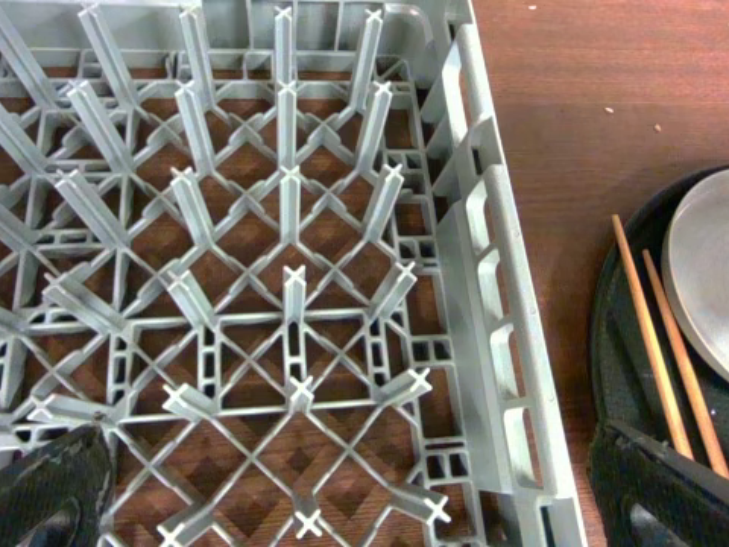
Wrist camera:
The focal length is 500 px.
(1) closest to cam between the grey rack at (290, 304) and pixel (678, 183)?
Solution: The grey rack at (290, 304).
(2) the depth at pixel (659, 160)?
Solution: 16.0 in.
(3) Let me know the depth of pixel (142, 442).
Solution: 10.7 in.
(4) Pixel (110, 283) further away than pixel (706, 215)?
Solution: No.
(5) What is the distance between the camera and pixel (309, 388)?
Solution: 10.7 in.
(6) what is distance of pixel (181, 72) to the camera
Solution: 13.9 in.
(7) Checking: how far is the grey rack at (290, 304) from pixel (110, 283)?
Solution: 4.7 in.
